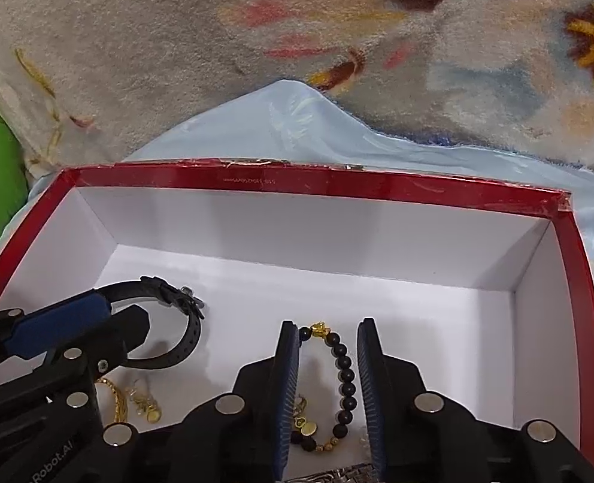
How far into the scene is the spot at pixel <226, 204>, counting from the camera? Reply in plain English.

216 millimetres, roughly.

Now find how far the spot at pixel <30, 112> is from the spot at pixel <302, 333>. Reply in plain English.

About 388 millimetres.

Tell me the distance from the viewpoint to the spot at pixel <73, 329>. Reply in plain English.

147 millimetres from the camera.

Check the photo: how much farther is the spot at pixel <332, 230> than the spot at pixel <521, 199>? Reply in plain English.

The spot at pixel <332, 230> sits 57 millimetres further back.

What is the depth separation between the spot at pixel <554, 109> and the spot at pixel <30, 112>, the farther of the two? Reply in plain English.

My estimate is 126 millimetres.

